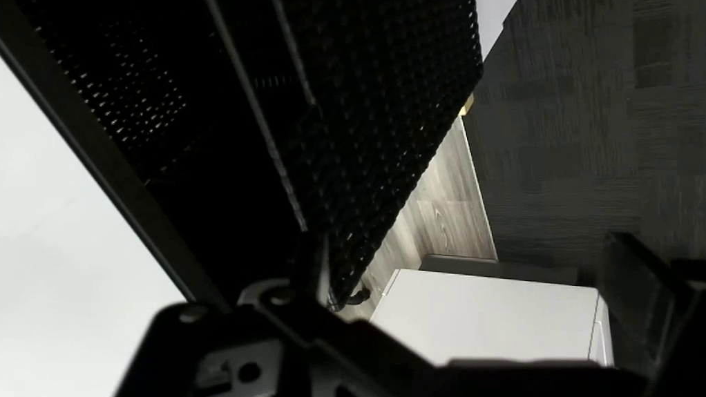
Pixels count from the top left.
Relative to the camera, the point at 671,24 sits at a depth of 1.22 m.
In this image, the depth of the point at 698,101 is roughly 1.30 m.
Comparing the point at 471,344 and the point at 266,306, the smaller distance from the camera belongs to the point at 266,306.
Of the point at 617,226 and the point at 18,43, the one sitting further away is the point at 617,226.
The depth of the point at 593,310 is 1.61 m.
